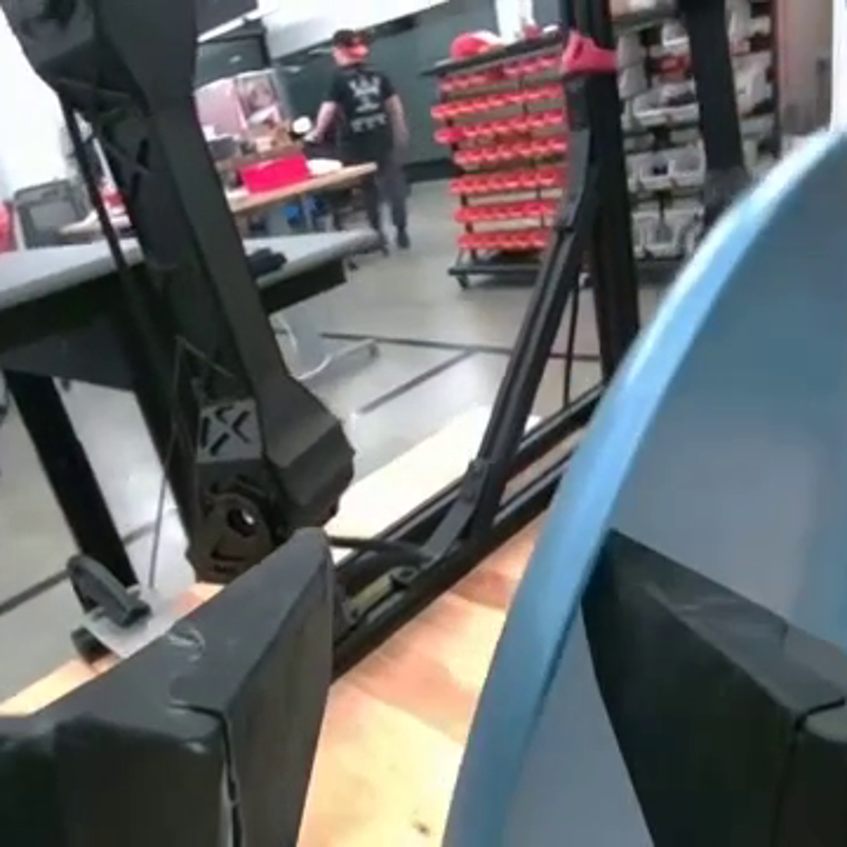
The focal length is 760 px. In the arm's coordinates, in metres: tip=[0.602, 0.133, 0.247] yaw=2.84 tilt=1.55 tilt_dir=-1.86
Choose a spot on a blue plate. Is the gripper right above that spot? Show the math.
Blue plate: at (747, 448)
Spot straight below the gripper: below the picture
Error right in the picture ≈ 0.060 m
Error up in the picture ≈ 0.053 m
Picture right, in the arm's axes = (cos(yaw), sin(yaw)) = (cos(2.84), sin(2.84)) = (-0.955, 0.297)
Picture up, in the arm's axes = (-sin(yaw), cos(yaw)) = (-0.297, -0.955)
Move = error right · picture right + error up · picture up = 0.060 · (-0.955, 0.297) + 0.053 · (-0.297, -0.955) = (-0.073, -0.033) m
New position = tip + move = (0.602, 0.133) + (-0.073, -0.033) = (0.529, 0.100) m
Length of the move = √((-0.073)² + (-0.033)²) = 0.080 m
Lined up (within 0.02 m)? 0.080 ≥ 0.02, so no
